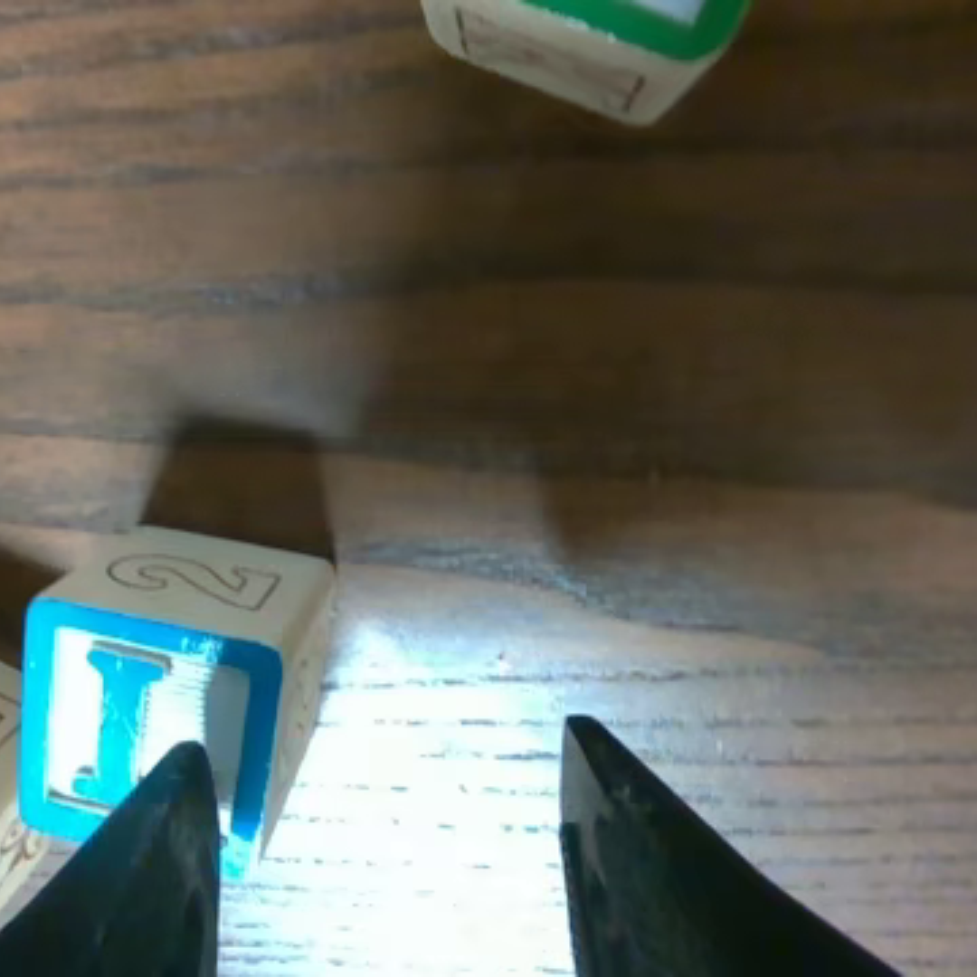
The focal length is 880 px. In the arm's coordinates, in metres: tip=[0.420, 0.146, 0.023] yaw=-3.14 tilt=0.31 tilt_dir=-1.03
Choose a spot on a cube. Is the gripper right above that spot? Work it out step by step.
Cube: at (180, 636)
Spot straight below the gripper: (395, 693)
Error right in the picture ≈ -0.020 m
Error up in the picture ≈ 0.017 m
Picture right, in the arm's axes = (cos(yaw), sin(yaw)) = (cos(-3.14), sin(-3.14)) = (-1.000, -0.002)
Picture up, in the arm's axes = (-sin(yaw), cos(yaw)) = (0.002, -1.000)
Move = error right × picture right + error up × picture up = -0.020 × (-1.000, -0.002) + 0.017 × (0.002, -1.000) = (0.020, -0.017) m
New position = tip + move = (0.420, 0.146) + (0.020, -0.017) = (0.440, 0.129) m
Distance to move = √(0.020² + (-0.017)²) = 0.026 m
Lined up (within 0.02 m)? 0.026 ≥ 0.02, so no
